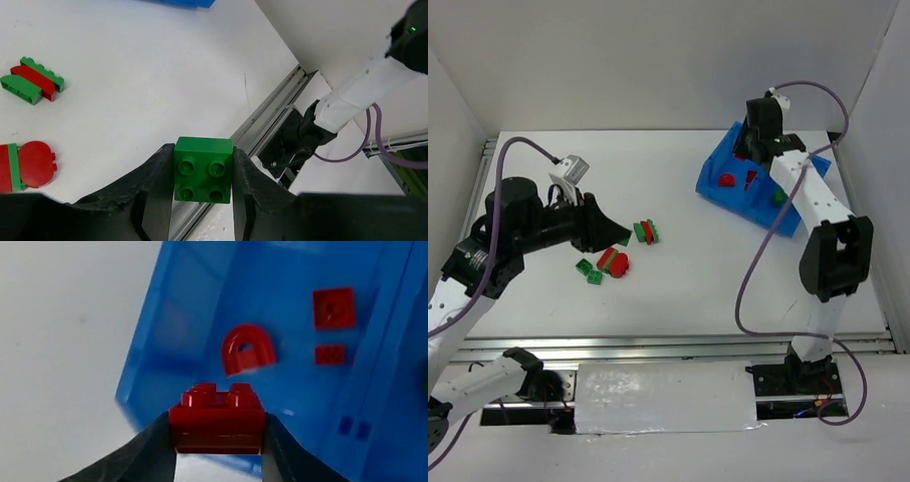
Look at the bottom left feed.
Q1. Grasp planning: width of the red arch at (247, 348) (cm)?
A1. approximately 4.7cm

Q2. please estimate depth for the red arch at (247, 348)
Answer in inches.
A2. approximately 13.2in

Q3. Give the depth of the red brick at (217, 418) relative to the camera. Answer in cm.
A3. approximately 12.7cm

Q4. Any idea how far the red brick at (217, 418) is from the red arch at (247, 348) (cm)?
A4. approximately 21.3cm

